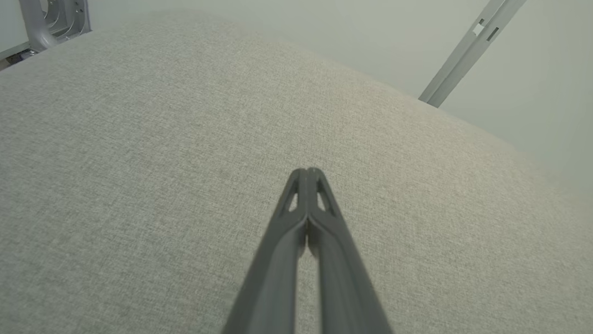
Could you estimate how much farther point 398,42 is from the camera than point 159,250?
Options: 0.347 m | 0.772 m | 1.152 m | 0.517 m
0.517 m
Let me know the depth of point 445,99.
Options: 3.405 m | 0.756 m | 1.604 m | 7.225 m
0.756 m
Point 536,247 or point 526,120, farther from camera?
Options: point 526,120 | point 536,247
point 526,120
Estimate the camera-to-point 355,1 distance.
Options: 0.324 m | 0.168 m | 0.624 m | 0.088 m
0.624 m
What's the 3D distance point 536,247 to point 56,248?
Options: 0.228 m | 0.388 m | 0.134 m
0.388 m
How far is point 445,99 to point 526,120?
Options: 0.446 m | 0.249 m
0.249 m
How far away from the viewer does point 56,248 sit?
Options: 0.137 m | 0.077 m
0.137 m
